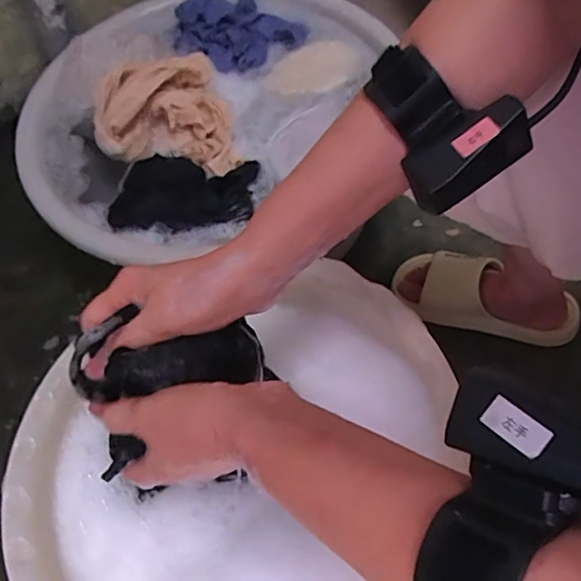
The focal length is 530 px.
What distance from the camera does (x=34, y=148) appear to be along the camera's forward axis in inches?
27.32

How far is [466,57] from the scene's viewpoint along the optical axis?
0.286 meters

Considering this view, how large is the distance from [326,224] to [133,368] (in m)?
0.135

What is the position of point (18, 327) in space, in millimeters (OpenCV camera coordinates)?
(-385, 56, 817)

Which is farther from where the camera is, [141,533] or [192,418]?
[141,533]

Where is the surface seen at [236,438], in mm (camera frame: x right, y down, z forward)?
(-24, 71, 256)

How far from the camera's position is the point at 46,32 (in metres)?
0.981

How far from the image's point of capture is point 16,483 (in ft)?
1.417

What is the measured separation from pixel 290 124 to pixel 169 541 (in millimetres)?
494

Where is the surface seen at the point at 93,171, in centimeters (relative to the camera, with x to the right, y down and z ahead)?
(-23.5, -14.3, 68.8)

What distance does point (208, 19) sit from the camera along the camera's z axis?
0.782 meters

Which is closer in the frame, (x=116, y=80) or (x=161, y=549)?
(x=161, y=549)

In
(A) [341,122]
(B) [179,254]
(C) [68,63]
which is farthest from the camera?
(C) [68,63]

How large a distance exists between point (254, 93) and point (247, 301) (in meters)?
0.483

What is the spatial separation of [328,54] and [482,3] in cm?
51.0

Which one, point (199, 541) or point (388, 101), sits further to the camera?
point (199, 541)

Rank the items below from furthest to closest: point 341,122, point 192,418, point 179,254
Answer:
point 179,254 > point 341,122 > point 192,418

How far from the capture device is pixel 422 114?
0.292 metres

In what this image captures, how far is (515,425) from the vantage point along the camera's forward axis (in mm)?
184

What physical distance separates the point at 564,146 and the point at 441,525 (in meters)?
0.286

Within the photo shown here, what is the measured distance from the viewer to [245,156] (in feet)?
2.156

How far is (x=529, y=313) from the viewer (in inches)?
26.09

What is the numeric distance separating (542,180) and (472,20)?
0.438 ft
